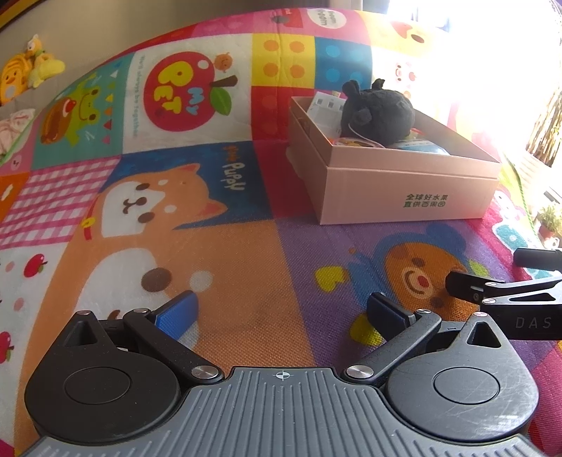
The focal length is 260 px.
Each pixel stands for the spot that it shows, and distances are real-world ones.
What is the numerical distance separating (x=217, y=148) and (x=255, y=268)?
8.78 inches

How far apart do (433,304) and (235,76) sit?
0.379 meters

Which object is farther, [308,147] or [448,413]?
[308,147]

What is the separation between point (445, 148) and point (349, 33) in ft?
0.839

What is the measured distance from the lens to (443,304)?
0.499 feet

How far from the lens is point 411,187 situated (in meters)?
0.196

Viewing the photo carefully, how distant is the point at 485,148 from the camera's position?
0.462 m

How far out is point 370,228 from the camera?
0.699 ft

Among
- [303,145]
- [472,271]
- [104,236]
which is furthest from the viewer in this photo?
[303,145]

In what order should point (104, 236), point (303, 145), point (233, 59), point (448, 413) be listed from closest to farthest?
point (448, 413), point (104, 236), point (303, 145), point (233, 59)

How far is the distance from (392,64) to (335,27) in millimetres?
118

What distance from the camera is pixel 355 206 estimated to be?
20.3 cm

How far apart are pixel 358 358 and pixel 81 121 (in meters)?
0.471

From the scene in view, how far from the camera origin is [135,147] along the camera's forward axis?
0.335m

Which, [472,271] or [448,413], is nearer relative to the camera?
[448,413]

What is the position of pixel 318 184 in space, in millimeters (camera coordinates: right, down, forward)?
(30, -39, 206)

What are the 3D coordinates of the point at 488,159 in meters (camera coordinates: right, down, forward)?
(0.223, -0.078, 0.209)

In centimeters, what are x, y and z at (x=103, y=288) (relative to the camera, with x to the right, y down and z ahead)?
(-12.8, 4.0, 15.5)

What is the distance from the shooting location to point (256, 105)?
36.3 centimetres

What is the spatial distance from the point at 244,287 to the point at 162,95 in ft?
1.073

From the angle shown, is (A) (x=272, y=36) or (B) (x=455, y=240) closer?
(B) (x=455, y=240)

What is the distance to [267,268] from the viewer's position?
17.8cm

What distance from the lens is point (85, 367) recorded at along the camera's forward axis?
5.1cm
